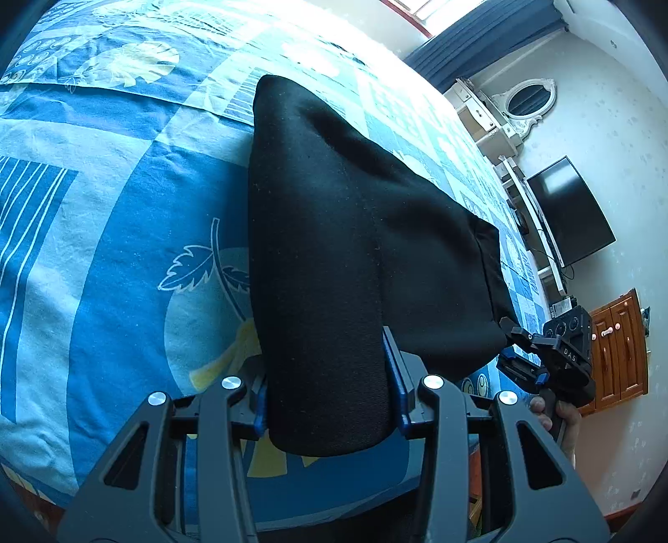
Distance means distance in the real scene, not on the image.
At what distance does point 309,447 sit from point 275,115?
16.8cm

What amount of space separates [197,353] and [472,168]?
0.874 m

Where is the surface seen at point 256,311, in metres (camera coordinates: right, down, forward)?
(-0.030, 0.017, 0.099)

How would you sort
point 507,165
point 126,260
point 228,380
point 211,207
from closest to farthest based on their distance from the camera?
point 228,380, point 126,260, point 211,207, point 507,165

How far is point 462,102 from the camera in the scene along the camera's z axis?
2.078 meters

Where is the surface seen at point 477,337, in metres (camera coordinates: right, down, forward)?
(0.119, 0.056, 0.183)

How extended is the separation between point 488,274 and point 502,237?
43.5 cm

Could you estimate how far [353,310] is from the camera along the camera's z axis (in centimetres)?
9.9

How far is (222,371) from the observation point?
0.378 ft

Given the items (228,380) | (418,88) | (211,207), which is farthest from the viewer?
(418,88)

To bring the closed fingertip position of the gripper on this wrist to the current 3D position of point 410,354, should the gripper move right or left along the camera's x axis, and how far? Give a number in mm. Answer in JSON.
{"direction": "right", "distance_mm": 33}

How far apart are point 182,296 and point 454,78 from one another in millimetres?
3411

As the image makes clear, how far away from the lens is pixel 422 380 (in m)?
0.080

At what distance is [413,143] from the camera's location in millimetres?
427

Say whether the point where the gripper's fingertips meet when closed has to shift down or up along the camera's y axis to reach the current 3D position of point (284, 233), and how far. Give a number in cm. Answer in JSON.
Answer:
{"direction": "up", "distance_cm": 4.9}

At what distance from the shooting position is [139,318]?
3.91 inches

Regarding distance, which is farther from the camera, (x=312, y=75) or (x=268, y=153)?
(x=312, y=75)

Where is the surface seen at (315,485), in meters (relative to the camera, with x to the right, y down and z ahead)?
(-0.011, 0.129, 0.114)

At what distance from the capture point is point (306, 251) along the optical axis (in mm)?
100

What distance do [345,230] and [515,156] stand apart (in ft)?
9.133

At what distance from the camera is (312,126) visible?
0.494ft

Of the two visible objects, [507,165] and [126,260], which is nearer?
[126,260]

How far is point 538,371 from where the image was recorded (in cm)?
23.1

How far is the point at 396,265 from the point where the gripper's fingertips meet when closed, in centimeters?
6.3

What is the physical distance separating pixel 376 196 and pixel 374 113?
0.305 m

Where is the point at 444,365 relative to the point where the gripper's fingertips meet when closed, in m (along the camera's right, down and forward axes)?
(0.075, 0.030, 0.023)

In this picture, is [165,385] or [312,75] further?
[312,75]
